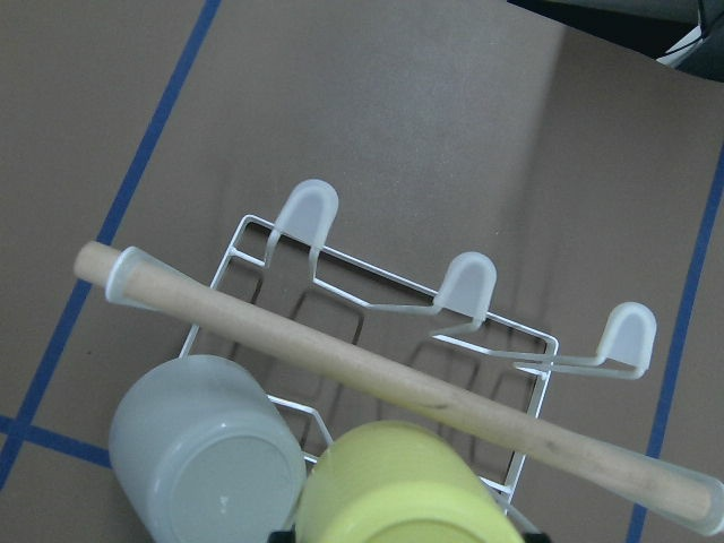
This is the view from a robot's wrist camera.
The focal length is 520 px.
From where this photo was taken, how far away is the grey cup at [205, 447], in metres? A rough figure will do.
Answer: Depth: 0.18 m.
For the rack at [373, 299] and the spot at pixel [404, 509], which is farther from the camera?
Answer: The rack at [373, 299], by depth.
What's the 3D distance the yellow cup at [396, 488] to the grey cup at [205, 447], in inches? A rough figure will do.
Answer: About 3 in, straight-line.
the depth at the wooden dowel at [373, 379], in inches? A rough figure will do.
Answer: The camera is 7 in from the wooden dowel at [373, 379].
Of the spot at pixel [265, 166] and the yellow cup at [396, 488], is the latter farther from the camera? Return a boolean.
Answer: False
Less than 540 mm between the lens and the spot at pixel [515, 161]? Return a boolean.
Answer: True
